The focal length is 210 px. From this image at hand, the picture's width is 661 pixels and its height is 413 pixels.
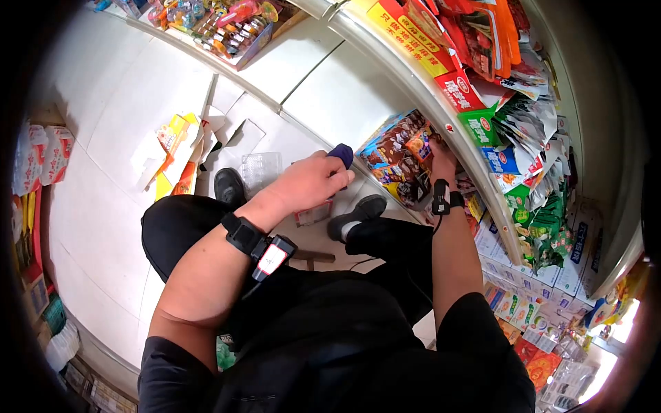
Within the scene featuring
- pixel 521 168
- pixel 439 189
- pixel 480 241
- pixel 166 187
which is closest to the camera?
pixel 521 168

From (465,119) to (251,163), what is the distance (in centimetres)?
66.2

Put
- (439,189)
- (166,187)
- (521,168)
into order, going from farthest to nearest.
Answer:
(166,187)
(439,189)
(521,168)

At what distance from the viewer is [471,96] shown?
0.706ft

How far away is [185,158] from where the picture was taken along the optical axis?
563 mm

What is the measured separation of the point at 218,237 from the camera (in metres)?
0.233

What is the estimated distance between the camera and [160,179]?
0.550m

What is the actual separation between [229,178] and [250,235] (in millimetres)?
502

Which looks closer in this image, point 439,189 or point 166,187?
point 439,189

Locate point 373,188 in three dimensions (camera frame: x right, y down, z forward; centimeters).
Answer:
(16.1, -9.2, 88.3)

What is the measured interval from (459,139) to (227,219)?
1.230 feet

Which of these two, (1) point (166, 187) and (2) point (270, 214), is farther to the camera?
(1) point (166, 187)

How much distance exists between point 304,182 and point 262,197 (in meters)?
0.059

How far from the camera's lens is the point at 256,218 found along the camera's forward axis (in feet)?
0.830

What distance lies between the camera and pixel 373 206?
833mm

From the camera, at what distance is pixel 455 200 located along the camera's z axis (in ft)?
1.298

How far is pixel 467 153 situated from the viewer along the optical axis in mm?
316

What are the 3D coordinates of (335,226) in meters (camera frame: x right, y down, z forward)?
(0.001, 0.064, 0.823)

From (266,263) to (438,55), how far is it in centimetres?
35.4

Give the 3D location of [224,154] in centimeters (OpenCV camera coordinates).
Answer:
(-39.2, -19.7, 66.0)

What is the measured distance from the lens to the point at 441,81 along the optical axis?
0.758 ft

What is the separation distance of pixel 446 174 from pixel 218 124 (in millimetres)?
727

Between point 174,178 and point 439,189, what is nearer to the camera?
point 439,189
